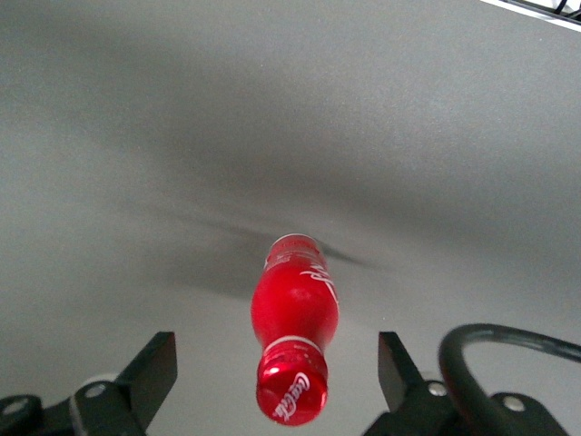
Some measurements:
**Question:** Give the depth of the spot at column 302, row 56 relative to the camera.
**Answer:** 28.1 centimeters.

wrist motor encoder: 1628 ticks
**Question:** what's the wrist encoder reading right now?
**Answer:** 1628 ticks

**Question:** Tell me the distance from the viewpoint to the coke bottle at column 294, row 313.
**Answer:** 16.3 centimeters.

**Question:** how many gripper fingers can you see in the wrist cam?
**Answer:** Two

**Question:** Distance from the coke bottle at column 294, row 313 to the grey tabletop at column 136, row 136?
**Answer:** 21.5 centimeters.

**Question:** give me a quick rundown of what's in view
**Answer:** A red Coca-Cola bottle with a red cap is on a plain grey surface, between the two black gripper fingers. A black cable curves in at the lower right, and there are soft shadows across the surface. The rest of the surface is mostly empty.

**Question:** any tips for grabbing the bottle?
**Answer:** Grip gently around the middle, don't crush it

